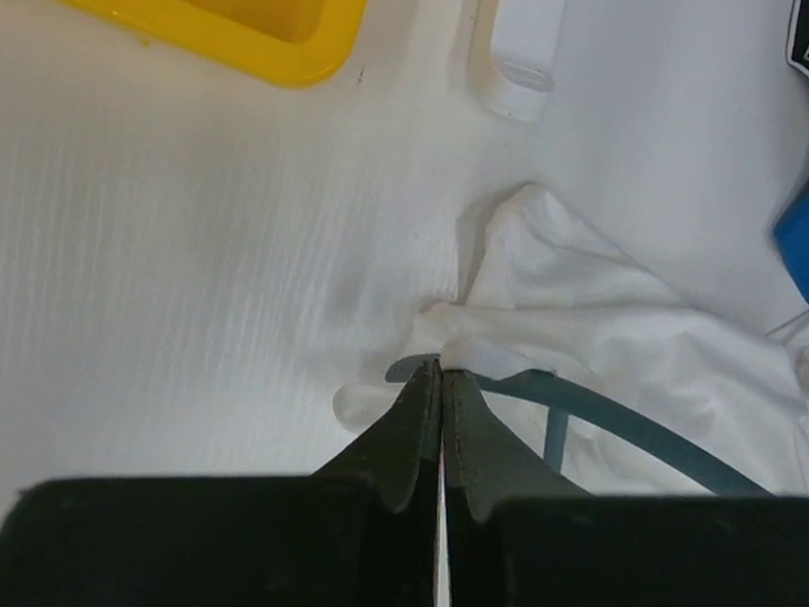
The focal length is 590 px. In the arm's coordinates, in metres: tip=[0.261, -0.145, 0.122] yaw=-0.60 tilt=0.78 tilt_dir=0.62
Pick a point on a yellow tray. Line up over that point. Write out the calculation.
Yellow tray: pixel (268, 5)
Going straight down, the gripper lands at: (361, 309)
Gap right in the image ≈ -0.034 m
Gap up in the image ≈ 0.120 m
Image right, in the arm's axes = (cos(yaw), sin(yaw)) = (cos(-0.60), sin(-0.60)) = (0.825, -0.565)
Image up, in the arm's axes = (-sin(yaw), cos(yaw)) = (0.565, 0.825)
Move = gap right × image right + gap up × image up = -0.034 × (0.825, -0.565) + 0.120 × (0.565, 0.825) = (0.040, 0.118) m
Target = tip + move = (0.261, -0.145) + (0.040, 0.118) = (0.301, -0.027) m
Distance to move = √(0.040² + 0.118²) = 0.125 m
Lined up before moving (within 0.02 m)? 0.125 ≥ 0.02, so no
